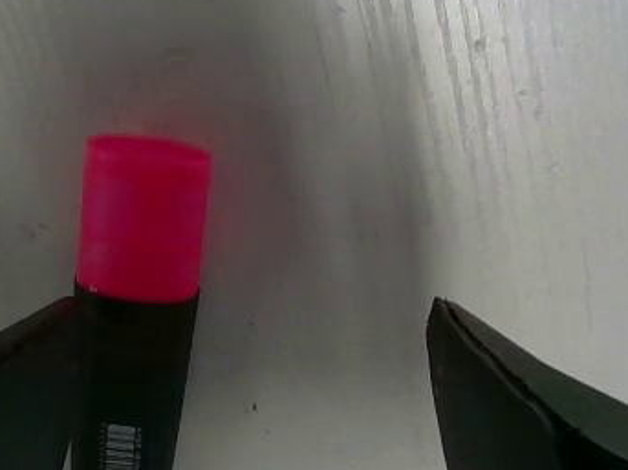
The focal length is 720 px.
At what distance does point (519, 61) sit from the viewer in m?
0.15

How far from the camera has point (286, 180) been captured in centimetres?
16.0

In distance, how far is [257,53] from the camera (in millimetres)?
149

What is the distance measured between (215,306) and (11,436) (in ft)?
0.23

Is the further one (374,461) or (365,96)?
(374,461)

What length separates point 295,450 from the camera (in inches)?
7.45

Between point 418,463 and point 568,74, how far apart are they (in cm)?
10.6

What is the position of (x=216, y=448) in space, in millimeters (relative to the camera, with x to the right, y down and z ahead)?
(-26, 56, 188)

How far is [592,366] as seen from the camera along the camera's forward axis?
0.18m

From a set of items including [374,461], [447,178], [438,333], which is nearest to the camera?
[438,333]

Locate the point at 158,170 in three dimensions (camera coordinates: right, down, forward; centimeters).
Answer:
(-3.1, -1.3, 14.3)

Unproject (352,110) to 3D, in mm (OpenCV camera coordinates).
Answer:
(8, -27, 155)

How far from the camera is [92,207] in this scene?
14.6cm

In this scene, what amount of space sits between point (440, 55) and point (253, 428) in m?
0.10

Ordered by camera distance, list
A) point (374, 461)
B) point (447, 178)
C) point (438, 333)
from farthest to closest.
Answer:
point (374, 461), point (447, 178), point (438, 333)

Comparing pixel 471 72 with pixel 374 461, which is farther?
pixel 374 461

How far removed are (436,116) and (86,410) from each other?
104 mm

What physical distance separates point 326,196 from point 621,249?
0.234 ft

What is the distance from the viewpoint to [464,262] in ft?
0.56

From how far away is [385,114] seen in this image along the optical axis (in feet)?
0.51

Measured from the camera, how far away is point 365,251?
168 millimetres

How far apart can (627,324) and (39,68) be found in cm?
15.0

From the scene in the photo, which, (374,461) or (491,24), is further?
(374,461)
